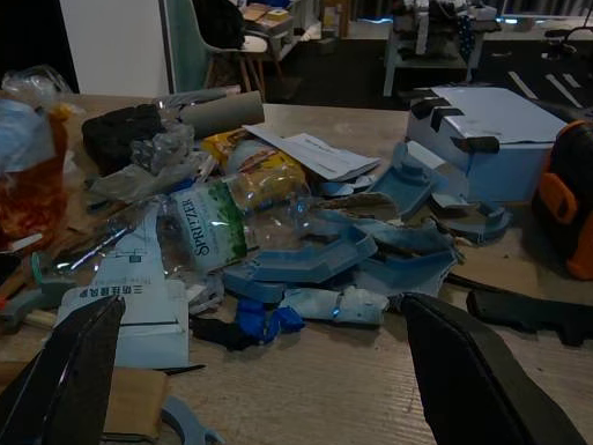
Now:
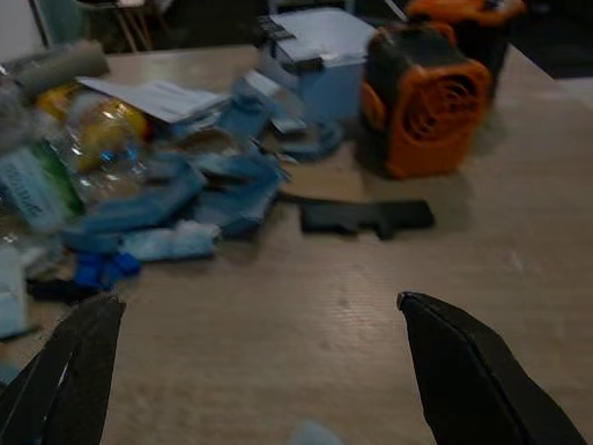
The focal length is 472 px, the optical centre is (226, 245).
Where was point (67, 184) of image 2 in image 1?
[237, 227]
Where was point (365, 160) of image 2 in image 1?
[536, 251]
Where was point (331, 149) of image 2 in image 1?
[496, 234]
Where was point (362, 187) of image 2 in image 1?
[536, 281]
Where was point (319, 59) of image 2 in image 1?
[494, 139]
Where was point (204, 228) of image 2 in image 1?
[373, 297]
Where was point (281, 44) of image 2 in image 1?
[448, 118]
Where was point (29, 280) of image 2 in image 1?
[190, 315]
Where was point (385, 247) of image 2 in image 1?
[570, 354]
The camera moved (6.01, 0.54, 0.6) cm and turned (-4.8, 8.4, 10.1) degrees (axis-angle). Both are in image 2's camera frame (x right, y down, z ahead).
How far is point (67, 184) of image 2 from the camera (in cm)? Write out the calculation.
Match in image 1: (237, 227)
Lens distortion: small
Corrected for the turn = (237, 227) rotated by (4.8, -8.4, -10.1) degrees = (161, 191)
Parallax in x = 161 − 67 = 94 px
Pixels from centre = 161 − 226 = -65 px
Depth = (focal length × move right − pixels from centre × move ahead) / parallax = (472 × 6.01 − (-65) × 0.6) / 94 = (2836.72 − (-39)) / 94 = 2875.72 / 94 = 30.6 cm
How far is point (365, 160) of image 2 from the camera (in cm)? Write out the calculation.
Match in image 1: (536, 251)
Lens distortion: small
Corrected for the turn = (536, 251) rotated by (4.8, -8.4, -10.1) degrees = (440, 168)
Parallax in x = 440 − 365 = 75 px
Pixels from centre = 440 − 226 = 214 px
Depth = (focal length × move right − pixels from centre × move ahead) / parallax = (472 × 6.01 − 214 × 0.6) / 75 = (2836.72 − 128.4) / 75 = 2708.32 / 75 = 36.1 cm
